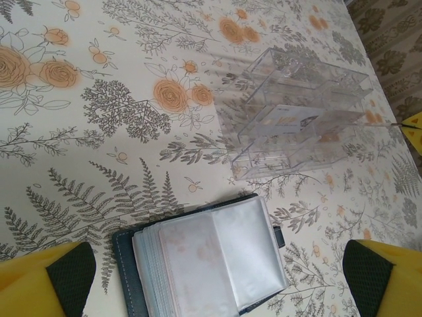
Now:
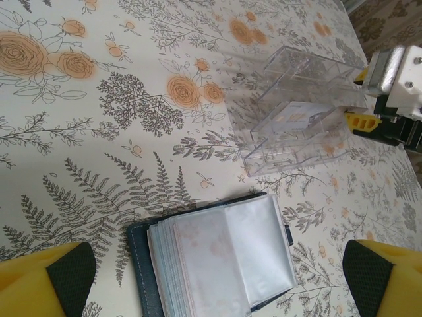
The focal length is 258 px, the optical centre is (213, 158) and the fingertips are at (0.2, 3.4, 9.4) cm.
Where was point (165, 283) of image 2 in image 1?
[151, 289]
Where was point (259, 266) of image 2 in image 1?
[248, 269]
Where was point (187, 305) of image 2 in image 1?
[173, 310]
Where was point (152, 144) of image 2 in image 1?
[138, 150]
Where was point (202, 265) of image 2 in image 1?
[188, 270]
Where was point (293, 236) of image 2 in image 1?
[285, 236]
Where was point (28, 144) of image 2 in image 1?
[10, 157]
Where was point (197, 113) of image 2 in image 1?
[185, 116]
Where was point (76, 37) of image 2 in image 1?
[59, 45]
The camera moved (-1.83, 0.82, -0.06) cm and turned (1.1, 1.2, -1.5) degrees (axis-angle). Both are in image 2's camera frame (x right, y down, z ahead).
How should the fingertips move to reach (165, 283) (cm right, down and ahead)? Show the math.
Same point in image 1: (151, 289)
Lens distortion: small
Without the rotation = (151, 289) rotated by (-1.1, -1.2, 1.5) degrees = (141, 294)
Disparity in x = 141 − 165 = -24 px
Pixels from centre = 141 − 213 = -72 px
Depth = (focal length × move right − pixels from centre × move ahead) ÷ disparity = (258 × (-1.83) − (-72) × (-0.06)) ÷ (-24) = (-472.14 − 4.32) ÷ (-24) = -476.46 ÷ (-24) = 19.9 cm
Right of the camera = (x − centre x) × depth ÷ focal length = (165 − 213) × 19.9 ÷ 258 = -3.7 cm
Down from the camera = (y − centre y) × depth ÷ focal length = (283 − 158) × 19.9 ÷ 258 = 9.6 cm
From the fingertips = (right, down, depth) − fingertips = (-3.7, 9.6, 19.9) − (0.2, 3.4, 9.4) = (-3.9, 6.2, 10.5) cm
Between the fingers? no
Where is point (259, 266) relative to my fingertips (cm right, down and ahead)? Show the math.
Same point in image 1: (248, 269)
Lens distortion: small
Without the rotation = (248, 269) rotated by (-1.1, -1.2, 1.5) degrees = (240, 275)
Disparity in x = 240 − 259 = -19 px
Pixels from centre = 240 − 213 = 27 px
Depth = (focal length × move right − pixels from centre × move ahead) ÷ disparity = (258 × (-1.83) − 27 × (-0.06)) ÷ (-19) = (-472.14 − (-1.62)) ÷ (-19) = -470.52 ÷ (-19) = 24.8 cm
Right of the camera = (x − centre x) × depth ÷ focal length = (259 − 213) × 24.8 ÷ 258 = 4.4 cm
Down from the camera = (y − centre y) × depth ÷ focal length = (266 − 158) × 24.8 ÷ 258 = 10.4 cm
From the fingertips = (right, down, depth) − fingertips = (4.4, 10.4, 24.8) − (0.2, 3.4, 9.4) = (4.2, 7.0, 15.4) cm
Between the fingers? no
